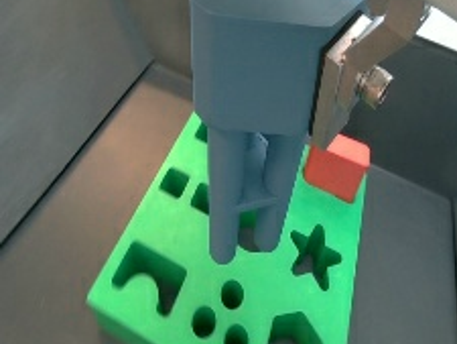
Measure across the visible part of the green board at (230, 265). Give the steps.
Physical size ≈ 22.9 cm
Endpoints: (128, 224), (348, 313)
Size in pixels = √((348 - 128)² + (313 - 224)²) = 237 px
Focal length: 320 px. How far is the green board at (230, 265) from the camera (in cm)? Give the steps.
Distance = focal length × physical size / size in pixels = 320 × 22.9 / 237 = 30.9 cm
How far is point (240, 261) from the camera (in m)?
0.317
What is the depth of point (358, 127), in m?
0.462
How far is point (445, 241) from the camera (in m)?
0.417
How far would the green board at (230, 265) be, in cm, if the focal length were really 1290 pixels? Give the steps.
Distance = focal length × physical size / size in pixels = 1290 × 22.9 / 237 = 124.6 cm
